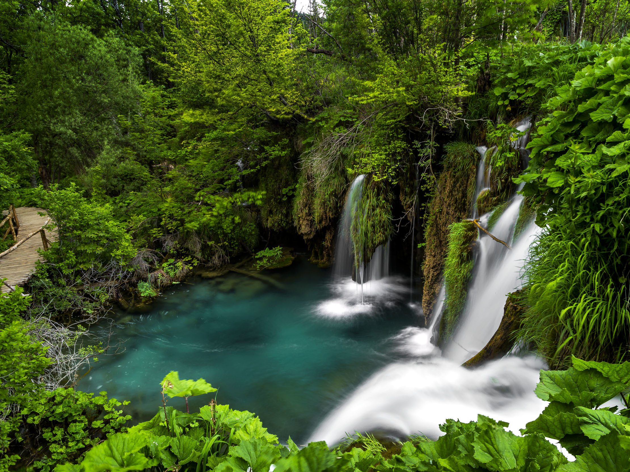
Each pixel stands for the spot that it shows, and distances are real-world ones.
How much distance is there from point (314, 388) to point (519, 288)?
3444 millimetres

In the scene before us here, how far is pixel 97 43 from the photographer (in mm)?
12153

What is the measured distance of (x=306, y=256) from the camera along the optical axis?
10825 mm

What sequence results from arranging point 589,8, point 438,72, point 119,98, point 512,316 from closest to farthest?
1. point 512,316
2. point 438,72
3. point 589,8
4. point 119,98

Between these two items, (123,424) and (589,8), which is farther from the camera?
(589,8)

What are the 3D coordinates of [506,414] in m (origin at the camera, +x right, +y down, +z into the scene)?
(1.86, 1.75, 3.20)

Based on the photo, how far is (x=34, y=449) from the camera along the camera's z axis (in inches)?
164

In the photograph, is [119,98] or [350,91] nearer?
[350,91]

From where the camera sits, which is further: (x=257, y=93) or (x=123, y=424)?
(x=257, y=93)

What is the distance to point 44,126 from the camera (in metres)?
11.9

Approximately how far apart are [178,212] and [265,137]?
3.50 metres

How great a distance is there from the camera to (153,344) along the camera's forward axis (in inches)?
271

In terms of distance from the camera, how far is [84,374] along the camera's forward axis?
18.9 ft

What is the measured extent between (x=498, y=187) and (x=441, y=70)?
210 centimetres

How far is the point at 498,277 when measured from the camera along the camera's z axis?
429 cm

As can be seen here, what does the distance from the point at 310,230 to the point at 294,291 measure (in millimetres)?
1783

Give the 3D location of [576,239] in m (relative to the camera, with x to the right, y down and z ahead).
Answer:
(2.05, 0.02, 2.58)

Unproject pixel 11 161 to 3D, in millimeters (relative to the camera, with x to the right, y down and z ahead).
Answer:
(-10048, -2456, 10494)

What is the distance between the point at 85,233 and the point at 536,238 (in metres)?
8.59

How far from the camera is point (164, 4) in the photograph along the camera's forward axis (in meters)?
18.6

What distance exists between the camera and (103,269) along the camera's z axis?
7.68 metres

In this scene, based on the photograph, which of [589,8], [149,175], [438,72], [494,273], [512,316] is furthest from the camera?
[149,175]

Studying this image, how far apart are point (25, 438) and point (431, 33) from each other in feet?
28.1
